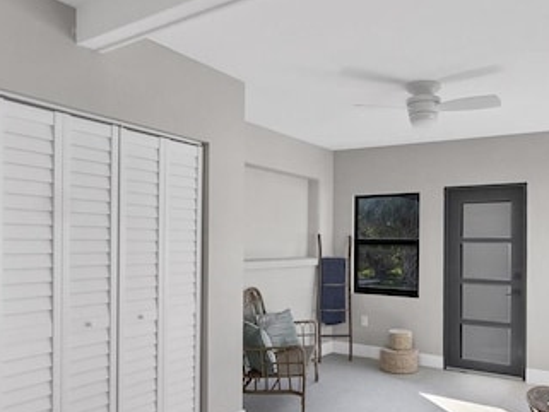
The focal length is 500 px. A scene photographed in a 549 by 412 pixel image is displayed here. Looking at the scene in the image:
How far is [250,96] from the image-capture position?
4.05m

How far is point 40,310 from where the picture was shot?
2573mm

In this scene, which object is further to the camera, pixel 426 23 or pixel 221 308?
pixel 221 308

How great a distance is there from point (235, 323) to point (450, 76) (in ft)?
7.47

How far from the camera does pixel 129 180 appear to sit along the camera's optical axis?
3.00 metres

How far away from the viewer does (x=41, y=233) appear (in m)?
2.60

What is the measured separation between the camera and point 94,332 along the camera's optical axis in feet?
9.18

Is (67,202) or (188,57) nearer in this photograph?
(67,202)

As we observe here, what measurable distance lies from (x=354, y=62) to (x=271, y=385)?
2.90 metres

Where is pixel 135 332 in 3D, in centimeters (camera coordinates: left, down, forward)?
(79, 74, 300)

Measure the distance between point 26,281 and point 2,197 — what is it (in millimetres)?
404

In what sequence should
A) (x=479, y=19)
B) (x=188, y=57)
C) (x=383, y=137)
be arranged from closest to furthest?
1. (x=479, y=19)
2. (x=188, y=57)
3. (x=383, y=137)

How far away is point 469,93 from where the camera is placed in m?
3.71

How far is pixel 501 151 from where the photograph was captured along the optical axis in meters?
4.99

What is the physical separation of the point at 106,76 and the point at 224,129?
906 millimetres

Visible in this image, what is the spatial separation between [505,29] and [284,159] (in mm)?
3021

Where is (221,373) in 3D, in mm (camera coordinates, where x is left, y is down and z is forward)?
(349, 1160, 3467)

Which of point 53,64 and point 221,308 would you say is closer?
point 53,64

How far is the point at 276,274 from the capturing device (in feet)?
17.3

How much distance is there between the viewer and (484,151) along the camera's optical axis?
5.10 metres

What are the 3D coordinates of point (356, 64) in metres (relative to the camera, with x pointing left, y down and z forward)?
(-0.54, -0.89, 3.20)

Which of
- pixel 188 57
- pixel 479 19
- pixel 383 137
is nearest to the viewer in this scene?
pixel 479 19

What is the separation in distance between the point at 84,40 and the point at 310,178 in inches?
137
